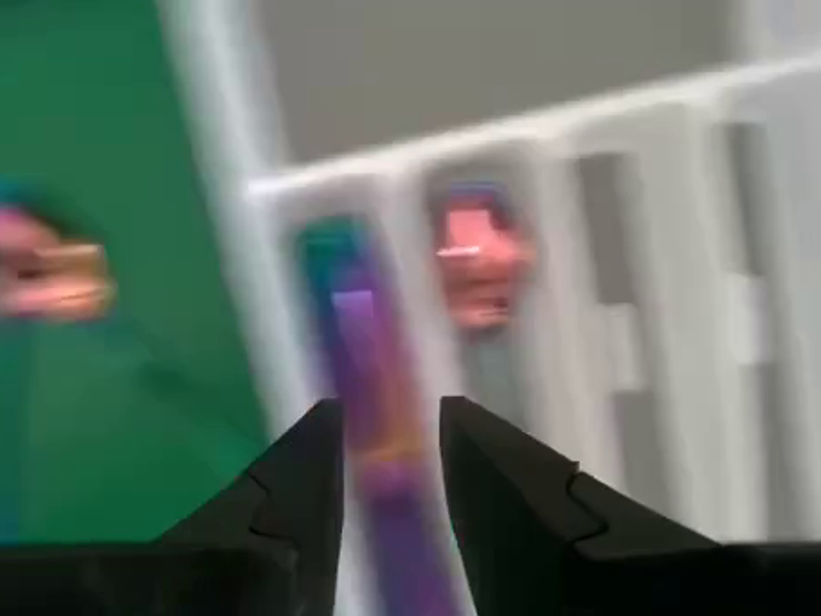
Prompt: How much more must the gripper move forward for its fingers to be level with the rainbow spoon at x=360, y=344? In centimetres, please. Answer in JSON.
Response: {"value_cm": 14.3}

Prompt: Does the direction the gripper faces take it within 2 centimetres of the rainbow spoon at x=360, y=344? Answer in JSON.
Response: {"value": false}

